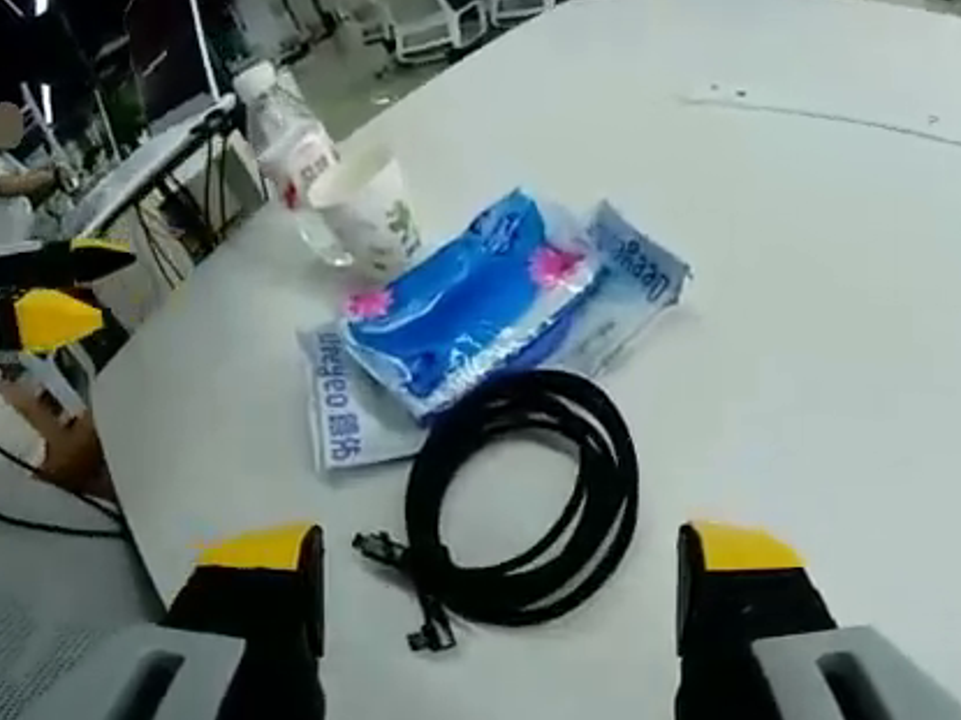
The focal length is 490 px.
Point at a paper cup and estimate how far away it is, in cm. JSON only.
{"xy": [357, 197], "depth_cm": 29.3}
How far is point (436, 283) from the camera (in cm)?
26.4
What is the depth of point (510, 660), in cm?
14.8
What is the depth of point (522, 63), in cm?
65.2
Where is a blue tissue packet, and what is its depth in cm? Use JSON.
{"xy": [487, 302], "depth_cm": 26.2}
